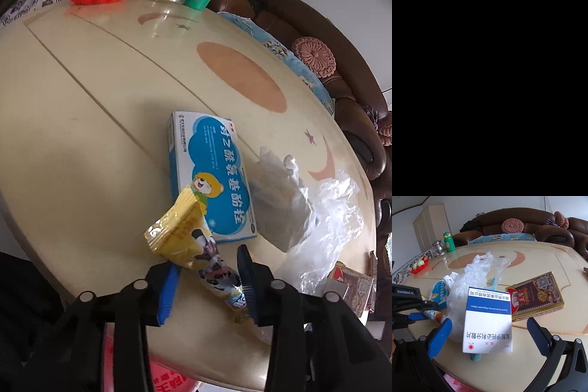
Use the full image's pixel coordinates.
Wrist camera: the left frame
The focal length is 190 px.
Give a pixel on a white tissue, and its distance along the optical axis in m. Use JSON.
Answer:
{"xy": [281, 193], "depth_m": 0.119}

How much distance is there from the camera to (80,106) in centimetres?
13.3

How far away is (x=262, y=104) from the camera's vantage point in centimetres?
25.9

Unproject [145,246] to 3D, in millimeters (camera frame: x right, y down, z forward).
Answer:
(-36, 35, 123)

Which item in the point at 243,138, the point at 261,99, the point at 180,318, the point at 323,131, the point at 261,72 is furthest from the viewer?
the point at 323,131

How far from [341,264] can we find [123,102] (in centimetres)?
30.1

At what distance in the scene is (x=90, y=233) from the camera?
0.109 meters

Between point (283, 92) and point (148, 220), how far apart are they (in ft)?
1.298

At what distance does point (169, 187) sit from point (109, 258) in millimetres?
71

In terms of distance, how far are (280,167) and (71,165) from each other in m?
0.153

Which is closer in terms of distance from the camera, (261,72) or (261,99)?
(261,99)

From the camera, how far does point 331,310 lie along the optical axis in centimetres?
4.9

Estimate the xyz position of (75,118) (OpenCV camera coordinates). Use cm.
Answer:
(-10.7, -6.9, 12.8)

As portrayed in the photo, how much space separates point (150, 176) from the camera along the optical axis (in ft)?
0.465

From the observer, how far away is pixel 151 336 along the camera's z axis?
0.100 meters

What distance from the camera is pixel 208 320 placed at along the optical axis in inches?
4.74

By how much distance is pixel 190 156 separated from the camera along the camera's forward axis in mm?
136

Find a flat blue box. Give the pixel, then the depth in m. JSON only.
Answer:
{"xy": [211, 178], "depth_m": 0.137}

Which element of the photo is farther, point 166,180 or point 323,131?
point 323,131
